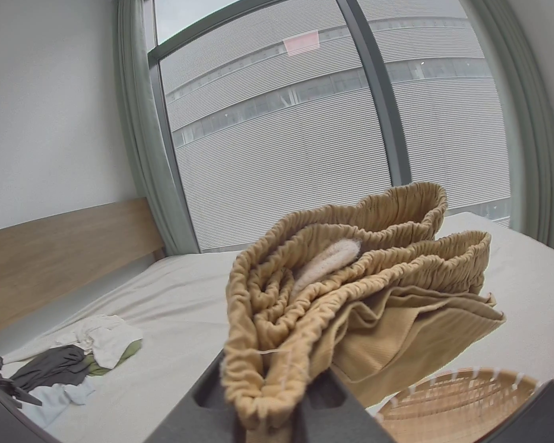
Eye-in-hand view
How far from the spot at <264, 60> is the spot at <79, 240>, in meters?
Around 1.50 meters, point to point.
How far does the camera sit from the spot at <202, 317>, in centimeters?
I'd estimate 57 centimeters.
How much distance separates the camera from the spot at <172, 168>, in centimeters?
I'd say 132 centimeters.
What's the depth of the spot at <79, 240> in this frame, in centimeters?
81 centimeters.
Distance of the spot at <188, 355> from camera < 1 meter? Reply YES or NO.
YES
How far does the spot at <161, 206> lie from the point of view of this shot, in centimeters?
Roughly 128 centimeters.
